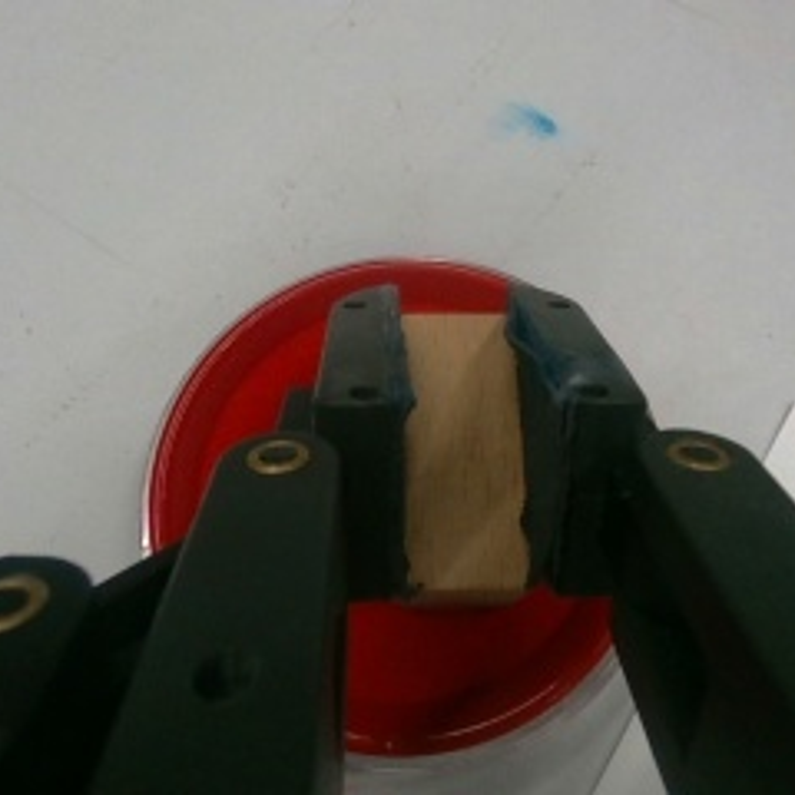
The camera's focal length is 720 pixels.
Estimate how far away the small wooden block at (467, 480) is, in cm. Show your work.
Actual size ≈ 3.8 cm
Edges: (467, 316), (467, 601)
Apparent size = 601 - 316 = 285 px
Depth = focal length × actual size / apparent size = 720 × 3.8 / 285 = 9.6 cm
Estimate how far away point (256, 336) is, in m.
0.12
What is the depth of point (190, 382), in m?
0.11
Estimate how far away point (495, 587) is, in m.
0.09
